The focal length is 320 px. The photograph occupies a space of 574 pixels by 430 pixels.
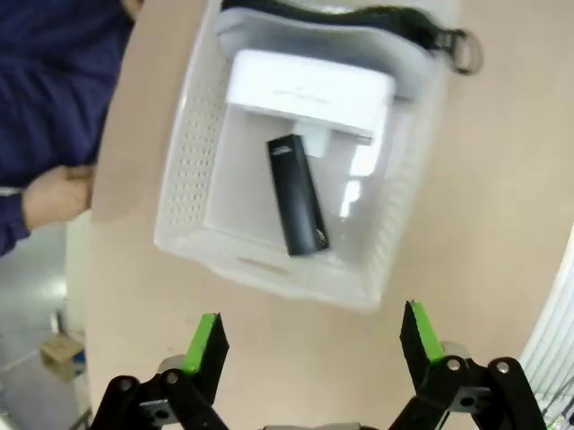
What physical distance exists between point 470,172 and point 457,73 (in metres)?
0.108

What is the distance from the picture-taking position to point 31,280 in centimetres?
136.6

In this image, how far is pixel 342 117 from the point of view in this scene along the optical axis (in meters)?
0.250

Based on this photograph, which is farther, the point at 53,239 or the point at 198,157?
the point at 53,239

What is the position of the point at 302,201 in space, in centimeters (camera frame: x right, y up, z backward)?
(0.9, 2.9, -30.3)

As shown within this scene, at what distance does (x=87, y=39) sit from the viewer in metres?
0.314

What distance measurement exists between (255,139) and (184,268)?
0.177m

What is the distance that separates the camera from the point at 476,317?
319 millimetres

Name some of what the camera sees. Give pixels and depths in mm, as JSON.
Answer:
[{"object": "basket", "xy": [184, 170], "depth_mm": 301}]

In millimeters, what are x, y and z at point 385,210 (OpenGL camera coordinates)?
(89, 20, -307)

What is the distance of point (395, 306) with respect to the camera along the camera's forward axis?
337 mm

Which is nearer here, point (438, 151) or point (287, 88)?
point (287, 88)

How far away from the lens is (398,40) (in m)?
0.206

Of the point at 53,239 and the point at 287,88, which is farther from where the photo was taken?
the point at 53,239

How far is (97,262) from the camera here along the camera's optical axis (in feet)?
1.352

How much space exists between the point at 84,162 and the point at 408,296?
1.514 feet

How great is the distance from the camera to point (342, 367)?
0.359m

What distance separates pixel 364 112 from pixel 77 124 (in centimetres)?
36.3
